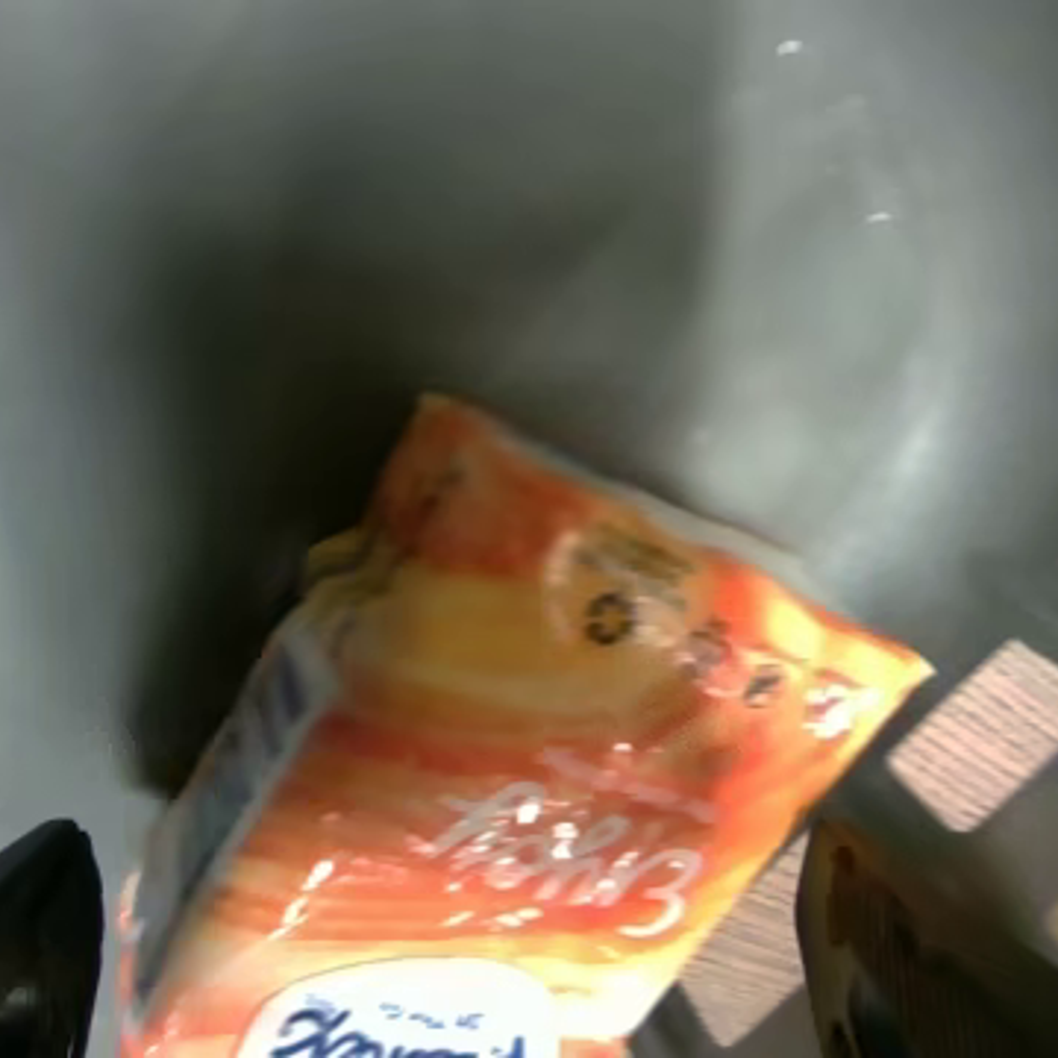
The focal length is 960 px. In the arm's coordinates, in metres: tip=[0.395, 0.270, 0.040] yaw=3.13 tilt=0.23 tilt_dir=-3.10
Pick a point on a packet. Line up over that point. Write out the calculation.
Packet: pixel (556, 709)
Going straight down, the gripper lands at: (442, 869)
Gap right in the picture: about 0.008 m
Gap up in the picture: about 0.024 m
Picture right, in the arm's axes = (cos(yaw), sin(yaw)) = (cos(3.13), sin(3.13)) = (-1.000, 0.012)
Picture up, in the arm's axes = (-sin(yaw), cos(yaw)) = (-0.012, -1.000)
Move = gap right * picture right + gap up * picture up = 0.008 * (-1.000, 0.012) + 0.024 * (-0.012, -1.000) = (-0.008, -0.024) m
Goal = tip + move = (0.395, 0.270) + (-0.008, -0.024) = (0.387, 0.246) m
Length of the move = sqrt((-0.008)^2 + (-0.024)^2) = 0.025 m
Lined up to begin with (within 0.02 m)? 0.025 >= 0.02, so no
